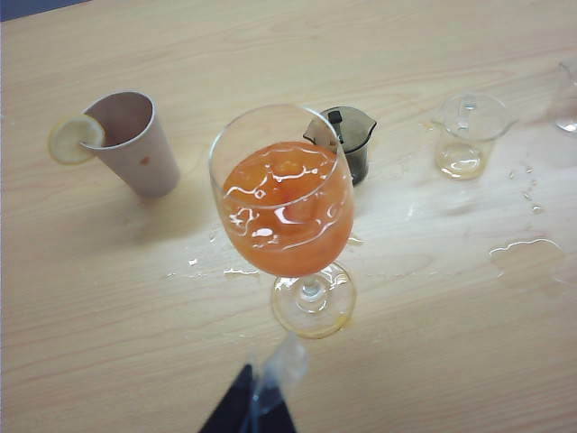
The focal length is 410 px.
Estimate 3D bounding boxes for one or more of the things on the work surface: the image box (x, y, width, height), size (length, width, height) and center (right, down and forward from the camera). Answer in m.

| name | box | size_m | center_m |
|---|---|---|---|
| wine glass | [209, 105, 147, 233] | [0.075, 0.071, 0.192] | [0.009, 0.023, 0.286] |
| clear measuring cup | [432, 93, 83, 87] | [0.071, 0.070, 0.041] | [0.175, -0.084, 0.411] |

